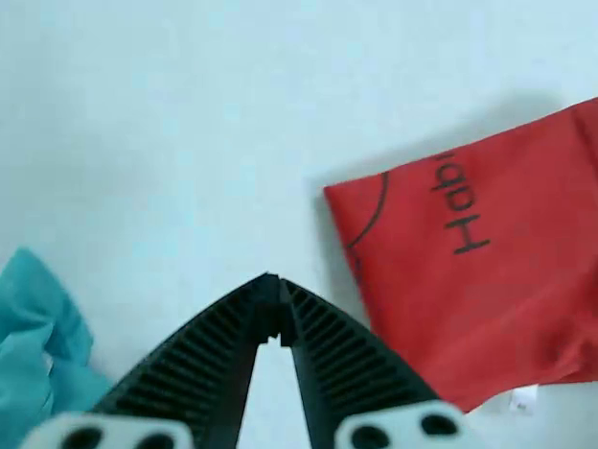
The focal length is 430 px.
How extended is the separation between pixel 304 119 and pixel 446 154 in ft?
0.276

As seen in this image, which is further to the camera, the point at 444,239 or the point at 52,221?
the point at 52,221

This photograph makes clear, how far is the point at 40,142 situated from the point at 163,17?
10.8 cm

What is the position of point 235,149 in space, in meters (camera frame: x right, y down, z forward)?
(-0.039, -0.045, 0.262)

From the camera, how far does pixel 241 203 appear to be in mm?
263

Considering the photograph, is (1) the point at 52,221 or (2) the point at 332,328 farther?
(1) the point at 52,221

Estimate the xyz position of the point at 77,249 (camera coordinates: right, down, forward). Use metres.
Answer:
(-0.139, 0.016, 0.273)

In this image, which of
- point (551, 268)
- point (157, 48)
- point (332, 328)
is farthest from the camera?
point (157, 48)

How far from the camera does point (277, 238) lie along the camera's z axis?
263 millimetres

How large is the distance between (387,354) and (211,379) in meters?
0.038

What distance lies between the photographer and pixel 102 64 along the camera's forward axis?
0.266 meters

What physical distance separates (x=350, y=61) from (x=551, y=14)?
0.115m

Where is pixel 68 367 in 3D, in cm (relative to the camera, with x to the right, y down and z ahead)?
(-13.7, 8.5, 25.9)

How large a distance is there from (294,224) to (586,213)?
160 mm

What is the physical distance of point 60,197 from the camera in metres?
0.272

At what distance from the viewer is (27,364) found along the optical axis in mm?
235

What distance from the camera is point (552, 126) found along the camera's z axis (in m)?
0.241

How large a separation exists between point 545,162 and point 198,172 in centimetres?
19.7

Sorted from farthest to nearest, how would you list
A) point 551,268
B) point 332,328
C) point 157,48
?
point 157,48
point 551,268
point 332,328

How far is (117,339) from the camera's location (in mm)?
275

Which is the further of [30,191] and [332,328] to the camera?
[30,191]

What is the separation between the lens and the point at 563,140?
0.778ft

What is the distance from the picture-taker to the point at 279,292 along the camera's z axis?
0.125m
